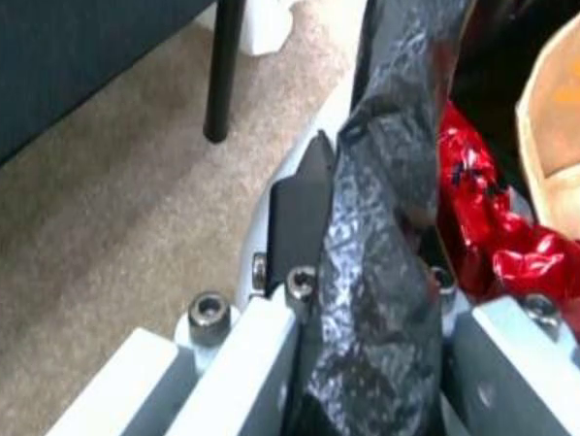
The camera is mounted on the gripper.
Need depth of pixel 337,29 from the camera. 61.1 cm
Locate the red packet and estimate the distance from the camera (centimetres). 481,201, 14.7 cm
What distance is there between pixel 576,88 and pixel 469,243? 8.8 cm
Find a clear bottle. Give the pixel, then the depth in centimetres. I don't see a clear bottle.
